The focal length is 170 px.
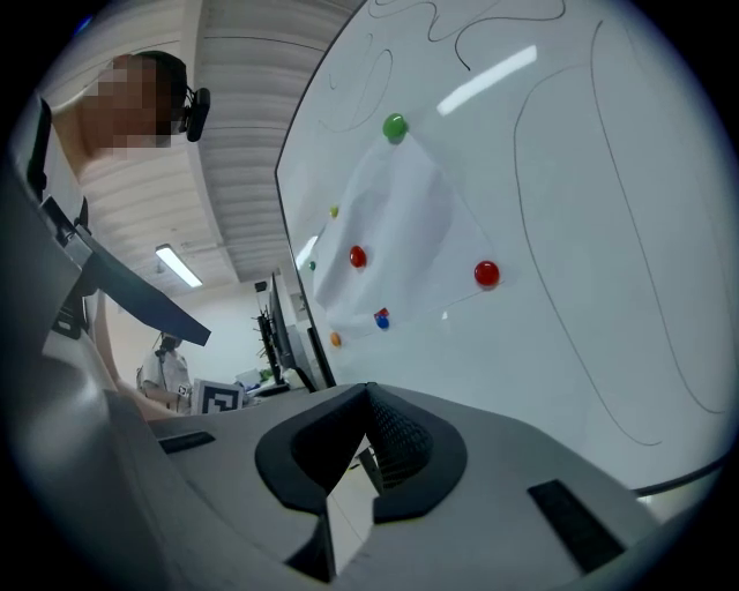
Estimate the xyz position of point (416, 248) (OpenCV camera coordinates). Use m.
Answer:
(0.049, -0.046, 0.177)

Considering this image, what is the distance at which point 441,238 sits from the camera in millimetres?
153

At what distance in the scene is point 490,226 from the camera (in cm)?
11.8

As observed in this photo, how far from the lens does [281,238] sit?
282.4 centimetres

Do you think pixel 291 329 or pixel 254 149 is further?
pixel 291 329

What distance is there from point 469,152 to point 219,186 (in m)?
2.42

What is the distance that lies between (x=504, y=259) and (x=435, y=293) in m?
0.07

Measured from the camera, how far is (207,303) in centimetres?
265.7

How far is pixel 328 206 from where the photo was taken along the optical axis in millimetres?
299

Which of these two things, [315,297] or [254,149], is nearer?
[315,297]

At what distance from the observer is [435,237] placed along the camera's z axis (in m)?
0.16

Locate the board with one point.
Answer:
(577,173)

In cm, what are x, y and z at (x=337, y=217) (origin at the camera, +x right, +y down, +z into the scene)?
(-5.4, -12.6, 27.7)

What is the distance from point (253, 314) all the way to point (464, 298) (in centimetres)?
377.7

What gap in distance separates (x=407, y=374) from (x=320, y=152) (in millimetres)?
427

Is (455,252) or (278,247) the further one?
(278,247)

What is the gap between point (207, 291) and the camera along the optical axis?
2.72 metres

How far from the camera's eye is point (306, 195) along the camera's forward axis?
0.36 m
